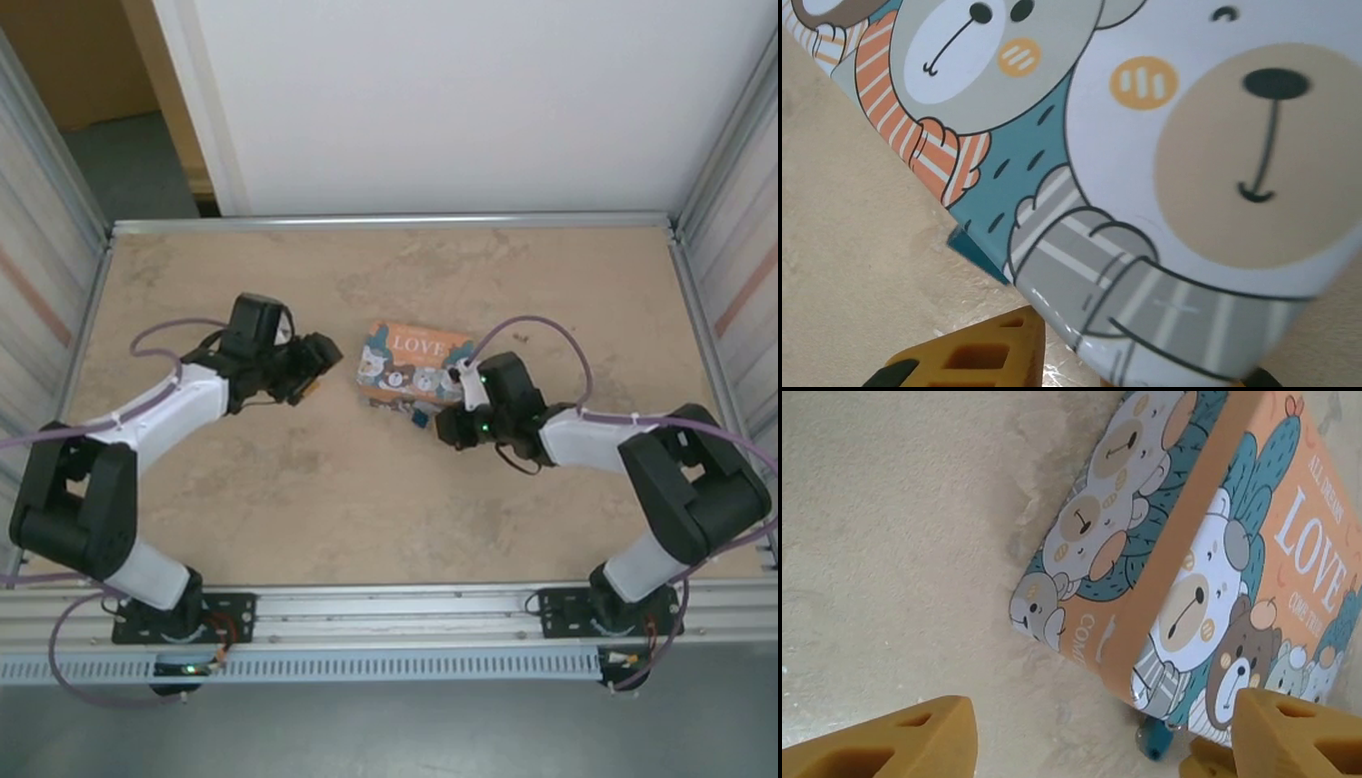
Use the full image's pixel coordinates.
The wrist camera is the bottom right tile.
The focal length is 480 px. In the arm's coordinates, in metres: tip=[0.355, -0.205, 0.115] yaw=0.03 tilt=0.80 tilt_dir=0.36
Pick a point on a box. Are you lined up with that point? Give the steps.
Box: at (1196, 554)
Where the gripper would land, going straight down: (900, 597)
Error right in the image: about 0.067 m
Error up in the image: about 0.017 m
Image right, in the arm's axes = (cos(yaw), sin(yaw)) = (cos(0.03), sin(0.03)) = (1.000, 0.030)
Image up, in the arm's axes = (-sin(yaw), cos(yaw)) = (-0.030, 1.000)
Move = error right * image right + error up * image up = 0.067 * (1.000, 0.030) + 0.017 * (-0.030, 1.000) = (0.066, 0.019) m
Target = tip + move = (0.355, -0.205) + (0.066, 0.019) = (0.421, -0.186) m
Length of the move = sqrt(0.066^2 + 0.019^2) = 0.069 m
Lined up (within 0.02 m)? 0.069 >= 0.02, so no
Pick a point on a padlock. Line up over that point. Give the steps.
Padlock: at (1155, 741)
Where the gripper would land, going straight down: (900, 597)
Error right in the image: about 0.124 m
Error up in the image: about -0.110 m
Image right, in the arm's axes = (cos(yaw), sin(yaw)) = (cos(0.03), sin(0.03)) = (1.000, 0.030)
Image up, in the arm's axes = (-sin(yaw), cos(yaw)) = (-0.030, 1.000)
Move = error right * image right + error up * image up = 0.124 * (1.000, 0.030) + (-0.110) * (-0.030, 1.000) = (0.127, -0.106) m
Target = tip + move = (0.355, -0.205) + (0.127, -0.106) = (0.482, -0.311) m
Length of the move = sqrt(0.127^2 + (-0.106)^2) = 0.165 m
Already lined up (within 0.02 m)? 0.165 >= 0.02, so no
